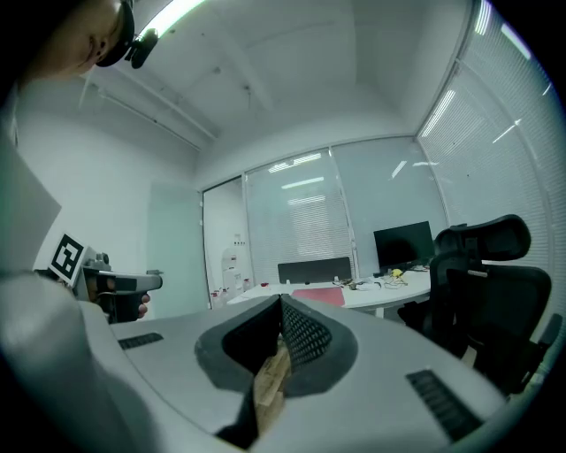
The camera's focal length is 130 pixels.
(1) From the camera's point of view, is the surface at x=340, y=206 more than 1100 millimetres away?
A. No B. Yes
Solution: B.
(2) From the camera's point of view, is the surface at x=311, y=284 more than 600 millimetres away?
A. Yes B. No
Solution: A.
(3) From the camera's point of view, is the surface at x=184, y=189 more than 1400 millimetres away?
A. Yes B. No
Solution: A.
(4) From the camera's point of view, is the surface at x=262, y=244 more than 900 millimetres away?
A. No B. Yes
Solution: B.
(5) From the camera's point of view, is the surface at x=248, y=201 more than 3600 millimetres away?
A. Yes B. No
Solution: B.
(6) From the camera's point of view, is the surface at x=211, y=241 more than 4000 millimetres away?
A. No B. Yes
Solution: A.
